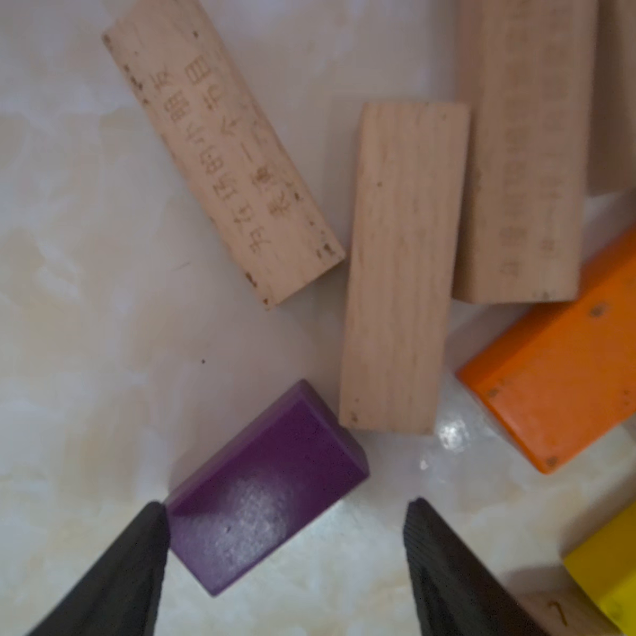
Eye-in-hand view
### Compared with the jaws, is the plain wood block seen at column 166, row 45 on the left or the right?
I'm going with left.

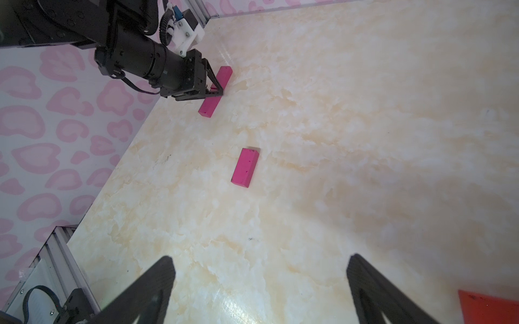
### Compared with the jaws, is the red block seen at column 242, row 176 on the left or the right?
I'm going with left.

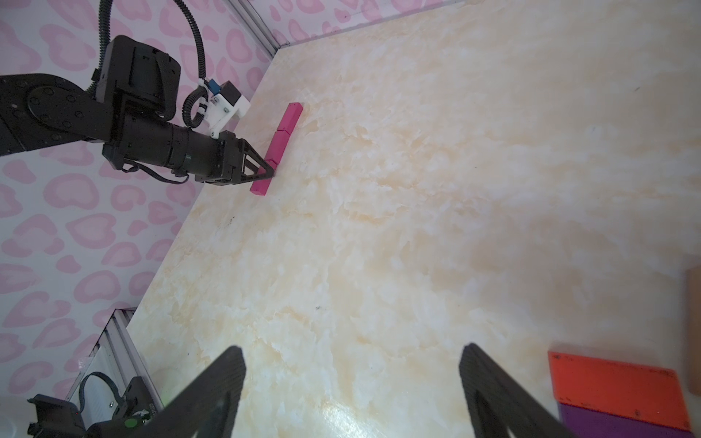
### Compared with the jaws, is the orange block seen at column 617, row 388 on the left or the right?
I'm going with right.

